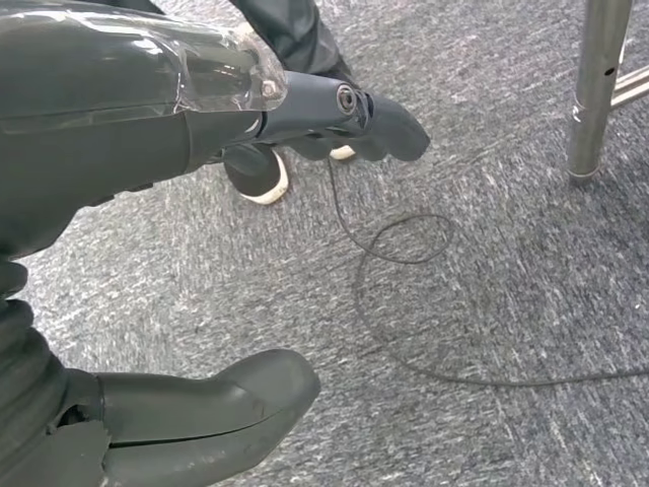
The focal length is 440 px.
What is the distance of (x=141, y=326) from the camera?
57.9 cm

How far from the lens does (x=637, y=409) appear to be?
37.1 cm

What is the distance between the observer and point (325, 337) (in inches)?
19.34

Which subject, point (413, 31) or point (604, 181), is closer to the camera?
point (604, 181)

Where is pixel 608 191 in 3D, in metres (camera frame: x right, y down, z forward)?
(0.297, -0.054, 0.451)

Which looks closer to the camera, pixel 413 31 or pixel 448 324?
pixel 448 324

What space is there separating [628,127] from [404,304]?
31.2 cm

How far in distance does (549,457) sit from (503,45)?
491mm

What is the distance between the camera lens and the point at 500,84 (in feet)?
1.805

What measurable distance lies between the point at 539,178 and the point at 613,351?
0.194m

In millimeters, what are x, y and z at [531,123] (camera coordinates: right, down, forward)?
(246, -142, 514)

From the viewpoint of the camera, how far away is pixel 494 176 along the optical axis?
503 millimetres

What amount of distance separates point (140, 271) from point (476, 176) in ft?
1.532

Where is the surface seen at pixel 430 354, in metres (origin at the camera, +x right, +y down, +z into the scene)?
(0.108, 0.114, 0.448)

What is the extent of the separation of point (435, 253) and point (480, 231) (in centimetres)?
5.4

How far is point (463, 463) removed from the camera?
0.394 metres

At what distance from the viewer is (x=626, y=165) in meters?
0.456

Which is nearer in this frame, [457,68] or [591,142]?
[591,142]

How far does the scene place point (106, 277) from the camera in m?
0.636

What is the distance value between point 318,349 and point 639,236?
34.5cm

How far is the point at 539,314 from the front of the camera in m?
0.427
